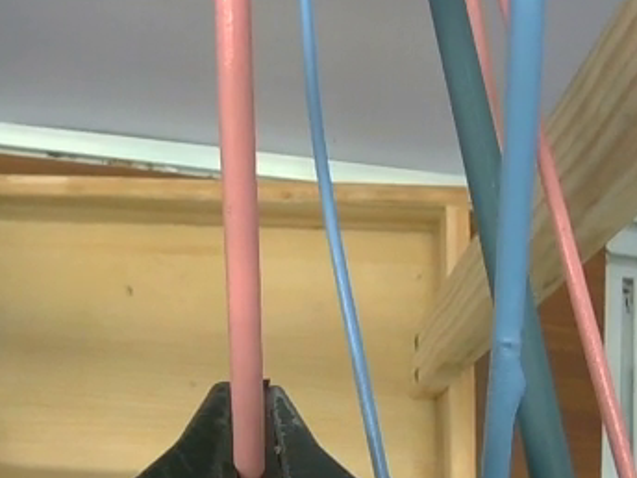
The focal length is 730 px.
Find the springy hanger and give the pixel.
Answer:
(228, 132)

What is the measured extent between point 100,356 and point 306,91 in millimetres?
238

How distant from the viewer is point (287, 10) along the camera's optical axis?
0.457 m

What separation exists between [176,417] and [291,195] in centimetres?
17.6

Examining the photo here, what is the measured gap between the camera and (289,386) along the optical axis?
0.509m

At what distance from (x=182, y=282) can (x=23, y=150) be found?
189 mm

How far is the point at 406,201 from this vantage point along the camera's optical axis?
0.522m

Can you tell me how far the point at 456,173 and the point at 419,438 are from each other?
22.1cm

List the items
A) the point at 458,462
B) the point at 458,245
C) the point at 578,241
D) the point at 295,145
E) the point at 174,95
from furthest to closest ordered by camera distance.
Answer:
the point at 295,145 → the point at 174,95 → the point at 458,245 → the point at 458,462 → the point at 578,241

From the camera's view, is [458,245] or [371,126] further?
[371,126]

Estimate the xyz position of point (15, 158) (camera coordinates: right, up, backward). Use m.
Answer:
(-0.251, 0.067, -0.594)

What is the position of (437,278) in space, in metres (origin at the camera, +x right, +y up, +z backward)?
(0.086, -0.030, -0.541)

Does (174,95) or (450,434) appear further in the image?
(174,95)

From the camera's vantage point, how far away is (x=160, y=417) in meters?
0.497

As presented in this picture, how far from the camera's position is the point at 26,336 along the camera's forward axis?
0.516 m

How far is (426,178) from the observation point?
1.960 ft

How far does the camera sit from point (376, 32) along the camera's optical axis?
1.533 feet

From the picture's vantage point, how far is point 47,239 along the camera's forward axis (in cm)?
54.5
